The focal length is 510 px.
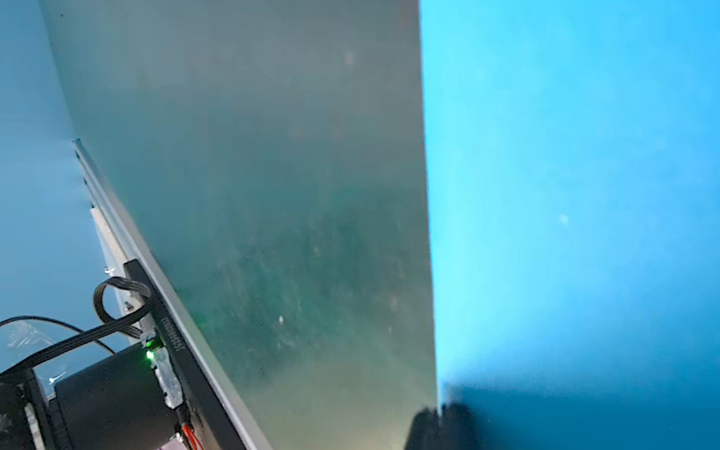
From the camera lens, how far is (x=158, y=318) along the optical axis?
36.5 centimetres

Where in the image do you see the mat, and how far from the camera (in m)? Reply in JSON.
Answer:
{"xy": [234, 81], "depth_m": 0.133}

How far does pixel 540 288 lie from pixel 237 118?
100 mm

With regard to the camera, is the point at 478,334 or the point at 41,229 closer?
the point at 478,334

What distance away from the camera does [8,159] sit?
542 millimetres

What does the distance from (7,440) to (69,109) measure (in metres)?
0.313

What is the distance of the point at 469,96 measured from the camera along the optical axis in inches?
2.59

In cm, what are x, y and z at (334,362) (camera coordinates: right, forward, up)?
(-0.5, 14.6, -3.3)

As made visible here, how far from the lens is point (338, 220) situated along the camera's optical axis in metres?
0.113

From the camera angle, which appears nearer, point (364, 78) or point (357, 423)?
point (364, 78)

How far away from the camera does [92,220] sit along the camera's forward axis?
61.2 centimetres

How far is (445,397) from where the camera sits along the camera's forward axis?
0.100 meters

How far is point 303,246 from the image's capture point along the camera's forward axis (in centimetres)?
13.6

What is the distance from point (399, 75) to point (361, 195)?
30mm

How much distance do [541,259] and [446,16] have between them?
0.109 ft

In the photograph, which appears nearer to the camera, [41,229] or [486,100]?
[486,100]

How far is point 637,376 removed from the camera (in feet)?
0.206

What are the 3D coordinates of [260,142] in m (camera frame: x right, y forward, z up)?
(-0.025, 0.134, 0.021)
